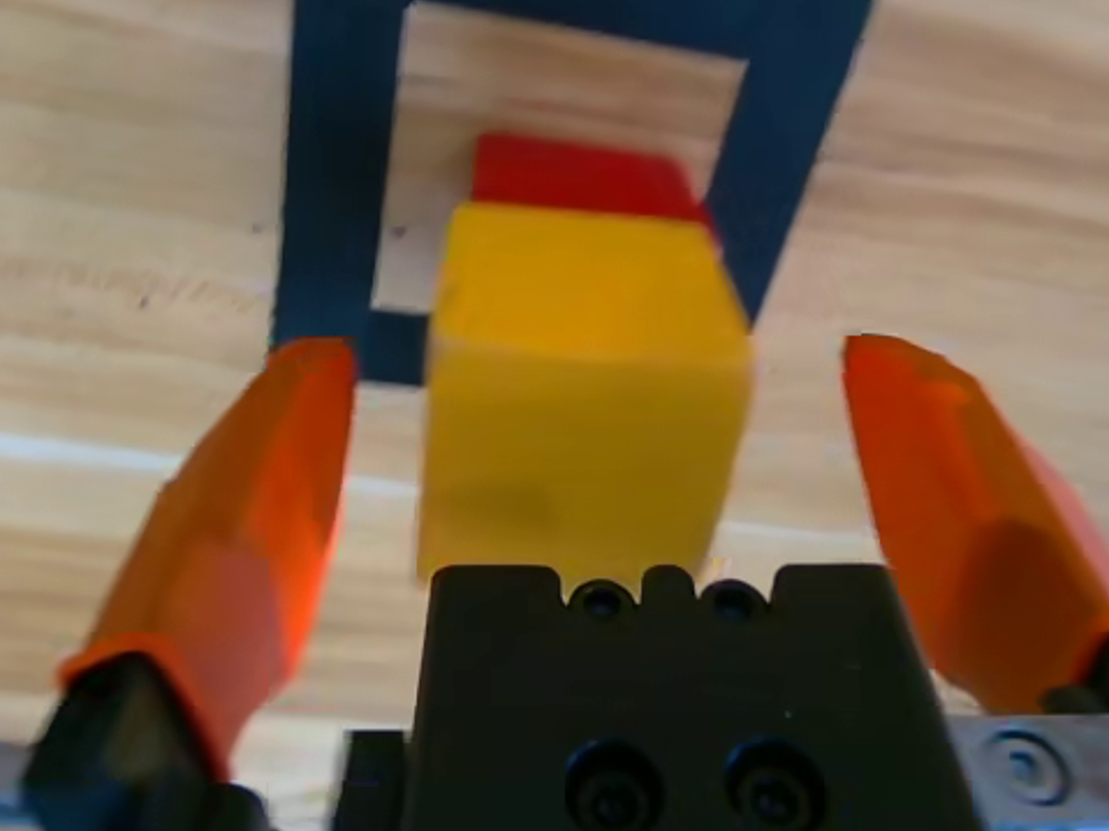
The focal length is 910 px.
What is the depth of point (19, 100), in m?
0.165
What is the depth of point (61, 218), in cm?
17.7
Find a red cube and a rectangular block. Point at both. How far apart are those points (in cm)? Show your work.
Red cube: pixel (582, 174), depth ≈ 16.3 cm
Rectangular block: pixel (589, 357), depth ≈ 10.5 cm
Offset in the image plane ≈ 3.0 cm
Depth offset = 16.3 − 10.5 = 5.8 cm
Total distance = √(offset in the image plane² + depth offset²) = √(3.0² + 5.8²) = 6.5 cm
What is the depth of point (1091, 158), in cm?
18.2
